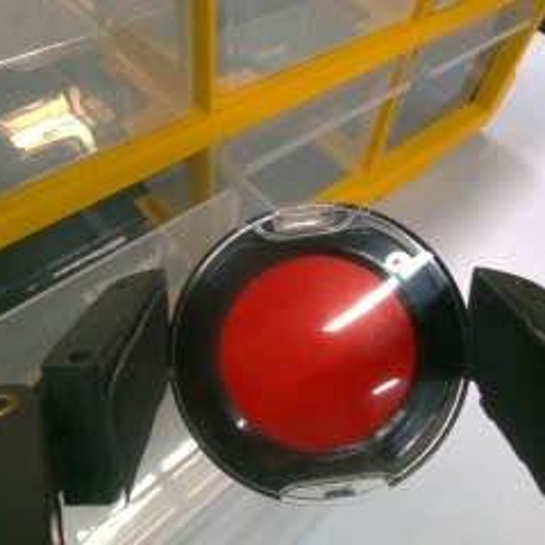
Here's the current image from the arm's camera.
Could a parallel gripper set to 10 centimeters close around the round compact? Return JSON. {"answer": true}
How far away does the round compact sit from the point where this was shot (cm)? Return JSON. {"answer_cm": 8.8}
